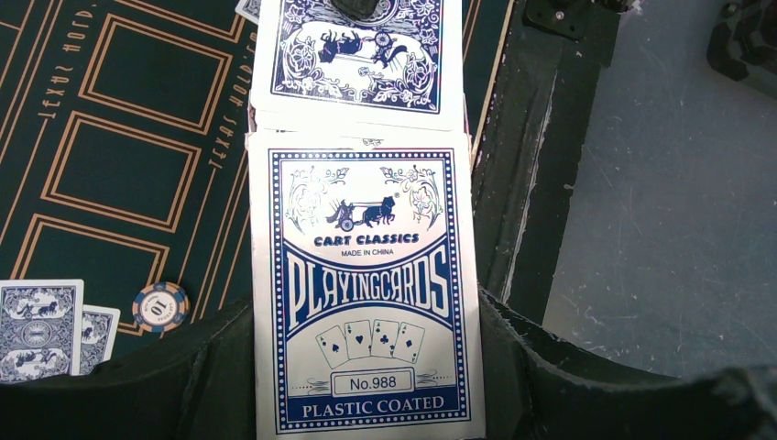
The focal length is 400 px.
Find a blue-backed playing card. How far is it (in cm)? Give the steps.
Pixel: (101, 316)
Opposite edges: (82, 339), (112, 343)
Span in the image = sqrt((112 - 82)^2 + (343 - 339)^2) = 30 px
Real span ≈ 2.4 cm
Depth = focal length * real span / span in the image = 400 * 2.4 / 30 = 32.0 cm
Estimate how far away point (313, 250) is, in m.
0.110
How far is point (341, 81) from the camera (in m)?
0.118
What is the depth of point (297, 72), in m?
0.117
